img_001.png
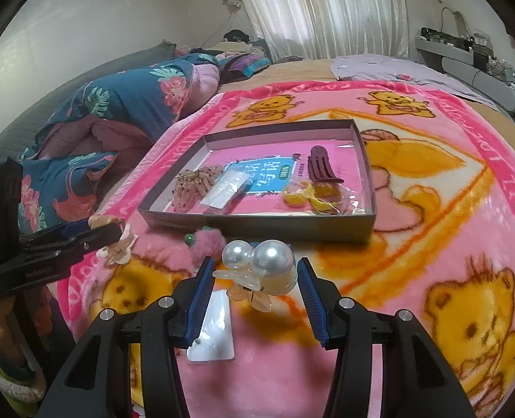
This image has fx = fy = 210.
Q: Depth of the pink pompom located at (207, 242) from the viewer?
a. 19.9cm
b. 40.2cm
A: a. 19.9cm
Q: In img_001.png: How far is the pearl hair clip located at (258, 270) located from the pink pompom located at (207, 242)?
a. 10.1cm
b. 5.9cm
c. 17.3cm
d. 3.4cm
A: a. 10.1cm
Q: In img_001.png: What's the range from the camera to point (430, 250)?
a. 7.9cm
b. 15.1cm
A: b. 15.1cm
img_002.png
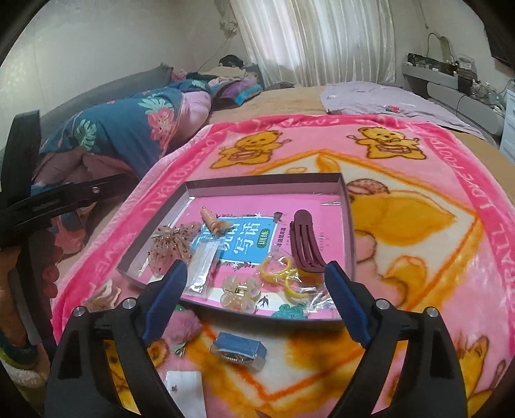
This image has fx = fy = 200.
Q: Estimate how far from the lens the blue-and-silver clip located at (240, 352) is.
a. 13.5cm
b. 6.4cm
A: a. 13.5cm
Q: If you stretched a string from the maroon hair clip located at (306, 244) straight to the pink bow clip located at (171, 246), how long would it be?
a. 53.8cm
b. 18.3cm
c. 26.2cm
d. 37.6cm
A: b. 18.3cm
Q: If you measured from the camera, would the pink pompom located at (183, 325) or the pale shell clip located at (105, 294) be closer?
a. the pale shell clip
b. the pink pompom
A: b. the pink pompom
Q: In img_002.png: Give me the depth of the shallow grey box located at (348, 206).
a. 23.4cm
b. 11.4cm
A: a. 23.4cm
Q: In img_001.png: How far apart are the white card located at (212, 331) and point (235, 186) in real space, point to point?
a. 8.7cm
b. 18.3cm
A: b. 18.3cm
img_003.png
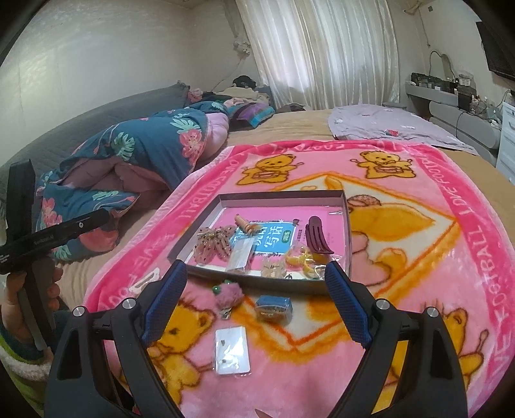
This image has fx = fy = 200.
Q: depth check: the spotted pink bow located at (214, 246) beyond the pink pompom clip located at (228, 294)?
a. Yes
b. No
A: a. Yes
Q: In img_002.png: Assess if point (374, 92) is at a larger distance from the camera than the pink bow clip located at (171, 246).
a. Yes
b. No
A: a. Yes
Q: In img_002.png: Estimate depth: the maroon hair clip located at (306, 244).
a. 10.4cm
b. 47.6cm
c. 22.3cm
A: c. 22.3cm
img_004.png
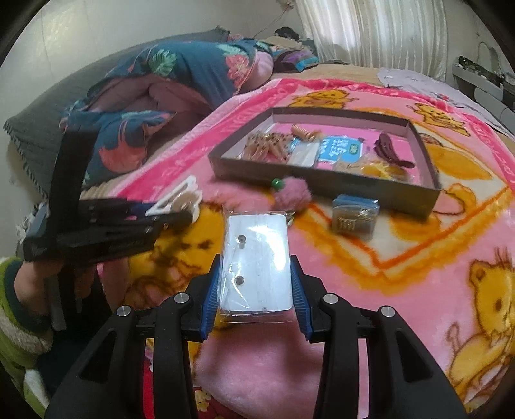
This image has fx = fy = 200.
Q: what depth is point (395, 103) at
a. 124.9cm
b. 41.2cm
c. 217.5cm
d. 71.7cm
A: b. 41.2cm
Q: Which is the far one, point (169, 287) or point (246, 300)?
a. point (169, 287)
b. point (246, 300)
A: a. point (169, 287)
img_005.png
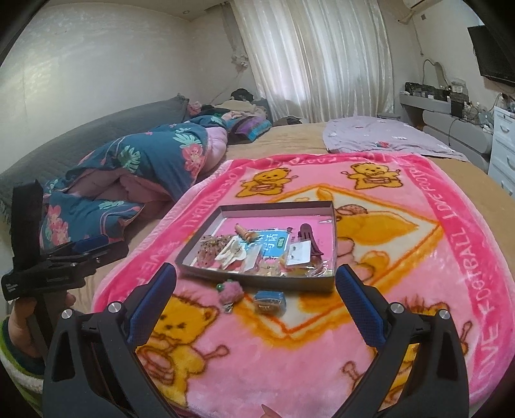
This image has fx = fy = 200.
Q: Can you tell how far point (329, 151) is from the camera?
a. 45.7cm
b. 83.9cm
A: b. 83.9cm
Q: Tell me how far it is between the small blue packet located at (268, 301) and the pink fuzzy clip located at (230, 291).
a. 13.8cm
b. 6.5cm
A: b. 6.5cm
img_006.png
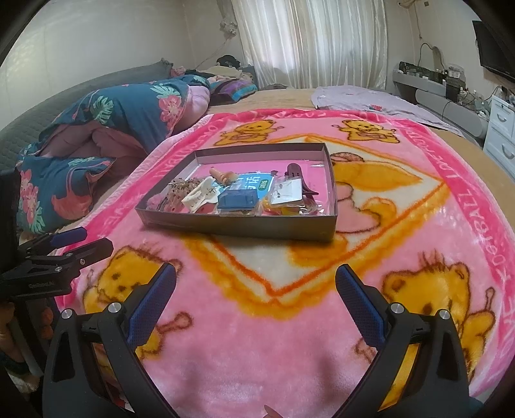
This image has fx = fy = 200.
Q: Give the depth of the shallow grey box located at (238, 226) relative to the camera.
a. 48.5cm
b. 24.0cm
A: b. 24.0cm
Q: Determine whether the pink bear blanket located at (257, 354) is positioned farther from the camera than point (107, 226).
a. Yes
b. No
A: b. No
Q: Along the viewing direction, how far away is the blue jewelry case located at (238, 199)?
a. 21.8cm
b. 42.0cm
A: a. 21.8cm
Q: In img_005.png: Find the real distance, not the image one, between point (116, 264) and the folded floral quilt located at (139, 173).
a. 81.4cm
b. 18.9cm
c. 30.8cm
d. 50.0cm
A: c. 30.8cm
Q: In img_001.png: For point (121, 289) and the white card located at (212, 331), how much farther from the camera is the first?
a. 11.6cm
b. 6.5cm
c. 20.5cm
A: b. 6.5cm
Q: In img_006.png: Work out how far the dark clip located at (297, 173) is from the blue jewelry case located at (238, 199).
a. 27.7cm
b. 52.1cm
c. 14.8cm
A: c. 14.8cm
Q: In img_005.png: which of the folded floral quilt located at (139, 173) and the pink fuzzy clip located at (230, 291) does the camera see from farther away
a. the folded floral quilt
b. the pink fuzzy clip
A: a. the folded floral quilt
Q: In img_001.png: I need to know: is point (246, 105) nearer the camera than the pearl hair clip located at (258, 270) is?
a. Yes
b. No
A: b. No
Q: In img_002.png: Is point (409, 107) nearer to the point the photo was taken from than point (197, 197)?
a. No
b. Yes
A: a. No
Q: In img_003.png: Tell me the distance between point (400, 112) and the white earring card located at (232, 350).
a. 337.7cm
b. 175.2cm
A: b. 175.2cm
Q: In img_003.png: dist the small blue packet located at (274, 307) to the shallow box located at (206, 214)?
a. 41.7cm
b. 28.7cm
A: b. 28.7cm
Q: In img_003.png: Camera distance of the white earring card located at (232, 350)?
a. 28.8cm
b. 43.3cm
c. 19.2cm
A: c. 19.2cm
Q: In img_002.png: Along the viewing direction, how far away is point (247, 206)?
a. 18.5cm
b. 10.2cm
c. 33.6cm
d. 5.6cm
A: c. 33.6cm
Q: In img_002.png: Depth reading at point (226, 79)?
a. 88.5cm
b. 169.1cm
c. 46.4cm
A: b. 169.1cm
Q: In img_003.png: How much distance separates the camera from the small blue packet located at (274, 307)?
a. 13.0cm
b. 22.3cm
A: b. 22.3cm
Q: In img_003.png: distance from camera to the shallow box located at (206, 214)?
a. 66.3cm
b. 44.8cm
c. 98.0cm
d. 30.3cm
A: b. 44.8cm
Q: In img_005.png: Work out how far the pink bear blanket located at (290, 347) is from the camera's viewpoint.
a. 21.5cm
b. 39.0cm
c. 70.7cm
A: a. 21.5cm
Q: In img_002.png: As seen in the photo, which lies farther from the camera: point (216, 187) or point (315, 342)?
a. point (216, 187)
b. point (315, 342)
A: a. point (216, 187)
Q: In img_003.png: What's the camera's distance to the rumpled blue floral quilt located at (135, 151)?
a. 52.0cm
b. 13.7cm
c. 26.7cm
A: a. 52.0cm
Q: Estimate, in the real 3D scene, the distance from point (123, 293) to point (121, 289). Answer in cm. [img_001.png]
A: 0.9cm
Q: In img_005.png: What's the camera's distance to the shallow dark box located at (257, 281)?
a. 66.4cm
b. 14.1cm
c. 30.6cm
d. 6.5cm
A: c. 30.6cm
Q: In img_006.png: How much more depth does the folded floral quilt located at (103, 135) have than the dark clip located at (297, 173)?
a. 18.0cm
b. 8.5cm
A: a. 18.0cm
